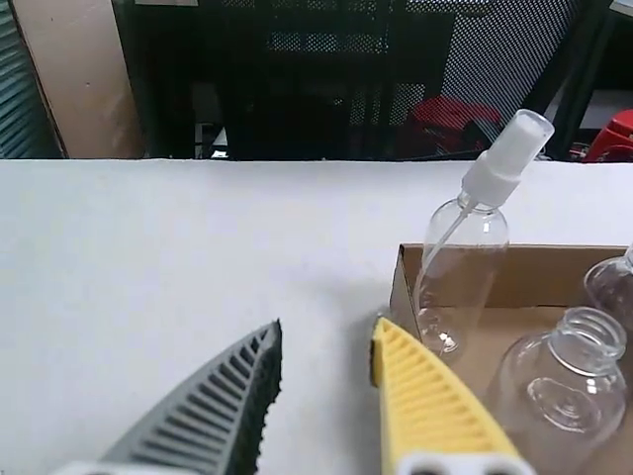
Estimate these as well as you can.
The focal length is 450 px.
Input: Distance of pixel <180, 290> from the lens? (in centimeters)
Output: About 27.1 cm.
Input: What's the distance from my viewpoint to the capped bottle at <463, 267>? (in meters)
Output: About 0.212 m.
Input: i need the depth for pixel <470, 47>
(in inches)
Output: The camera is 19.1 in from pixel <470, 47>.
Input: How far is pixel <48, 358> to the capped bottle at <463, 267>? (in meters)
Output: Looks like 0.214 m.
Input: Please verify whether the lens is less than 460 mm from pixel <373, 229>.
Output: yep
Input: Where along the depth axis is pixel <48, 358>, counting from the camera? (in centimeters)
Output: The depth is 23.4 cm.
